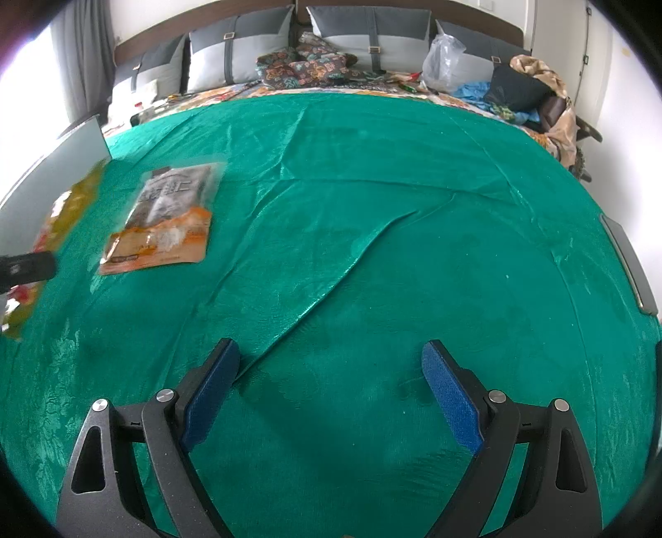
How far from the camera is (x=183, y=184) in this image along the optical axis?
19.6 centimetres

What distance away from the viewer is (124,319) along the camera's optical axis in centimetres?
12.0

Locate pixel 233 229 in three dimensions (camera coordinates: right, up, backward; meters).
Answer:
(-0.064, 0.030, -0.163)

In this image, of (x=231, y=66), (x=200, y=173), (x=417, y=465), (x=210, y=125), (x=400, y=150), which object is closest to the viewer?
(x=417, y=465)

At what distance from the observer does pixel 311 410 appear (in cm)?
9.5

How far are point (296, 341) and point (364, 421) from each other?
0.158ft

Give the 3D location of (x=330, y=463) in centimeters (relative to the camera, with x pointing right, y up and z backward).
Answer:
(0.1, -7.6, -8.1)

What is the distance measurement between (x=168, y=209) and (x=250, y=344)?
0.145 m

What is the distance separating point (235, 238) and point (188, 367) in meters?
0.087

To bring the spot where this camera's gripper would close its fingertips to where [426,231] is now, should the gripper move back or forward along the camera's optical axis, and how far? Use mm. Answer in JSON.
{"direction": "forward", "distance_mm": 30}

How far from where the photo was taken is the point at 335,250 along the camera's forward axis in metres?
0.148

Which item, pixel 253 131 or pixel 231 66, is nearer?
pixel 253 131

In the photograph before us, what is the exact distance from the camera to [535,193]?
204 millimetres

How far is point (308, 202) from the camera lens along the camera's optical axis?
0.177m

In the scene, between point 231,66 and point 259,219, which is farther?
point 231,66

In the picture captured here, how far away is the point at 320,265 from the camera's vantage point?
0.466 ft

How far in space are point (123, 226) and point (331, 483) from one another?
0.803 ft

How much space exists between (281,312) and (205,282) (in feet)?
0.169

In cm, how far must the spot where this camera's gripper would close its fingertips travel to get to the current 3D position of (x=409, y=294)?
5.0

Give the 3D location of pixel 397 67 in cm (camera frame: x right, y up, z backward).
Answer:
(30.8, 89.4, -80.4)

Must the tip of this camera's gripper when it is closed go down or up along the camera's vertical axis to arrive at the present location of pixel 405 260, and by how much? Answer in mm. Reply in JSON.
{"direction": "up", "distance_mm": 44}

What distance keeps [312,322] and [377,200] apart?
0.346 feet

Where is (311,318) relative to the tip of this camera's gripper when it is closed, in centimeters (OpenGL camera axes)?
(-0.8, 1.5, 0.7)

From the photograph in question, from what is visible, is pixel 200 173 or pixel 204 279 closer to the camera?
pixel 204 279

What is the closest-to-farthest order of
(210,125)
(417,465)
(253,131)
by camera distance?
(417,465) → (253,131) → (210,125)

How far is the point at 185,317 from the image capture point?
122 mm

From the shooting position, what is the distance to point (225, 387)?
0.292ft
